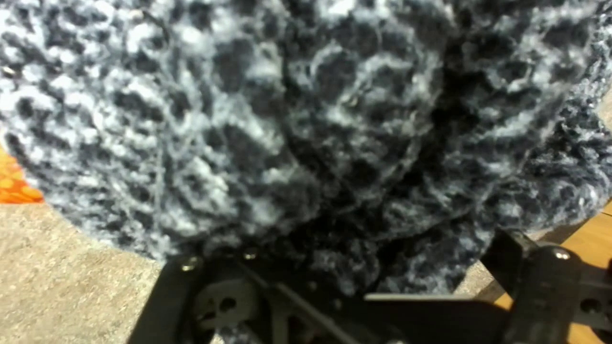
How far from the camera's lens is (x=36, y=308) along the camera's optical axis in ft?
3.932

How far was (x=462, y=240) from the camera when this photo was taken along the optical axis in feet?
0.429

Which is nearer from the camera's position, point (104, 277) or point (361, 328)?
point (361, 328)

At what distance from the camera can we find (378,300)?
3.81 inches

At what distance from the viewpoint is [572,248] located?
0.969 meters

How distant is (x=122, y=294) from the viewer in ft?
3.872

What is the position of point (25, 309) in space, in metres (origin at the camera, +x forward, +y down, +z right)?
(1.201, 0.468, -0.966)

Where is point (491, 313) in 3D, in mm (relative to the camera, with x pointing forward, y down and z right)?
(90, 36, 47)

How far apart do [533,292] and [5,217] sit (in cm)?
154.0

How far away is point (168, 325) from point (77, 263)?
1350 mm

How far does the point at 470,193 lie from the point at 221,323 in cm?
8.7

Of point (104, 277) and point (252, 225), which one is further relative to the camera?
point (104, 277)

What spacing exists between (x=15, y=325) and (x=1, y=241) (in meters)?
0.292

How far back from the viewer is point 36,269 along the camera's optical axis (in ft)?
3.904

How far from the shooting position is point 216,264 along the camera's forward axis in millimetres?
113

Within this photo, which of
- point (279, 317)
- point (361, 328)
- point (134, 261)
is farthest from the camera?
point (134, 261)

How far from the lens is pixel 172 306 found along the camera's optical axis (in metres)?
0.091
